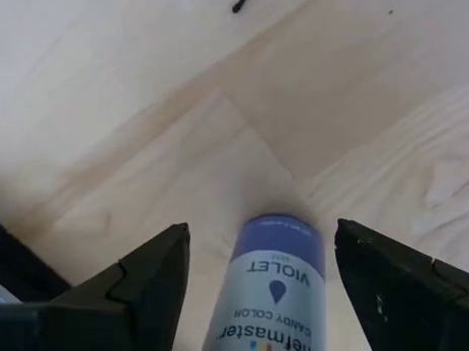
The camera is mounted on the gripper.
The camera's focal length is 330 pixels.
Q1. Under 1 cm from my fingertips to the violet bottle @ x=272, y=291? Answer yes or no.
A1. no

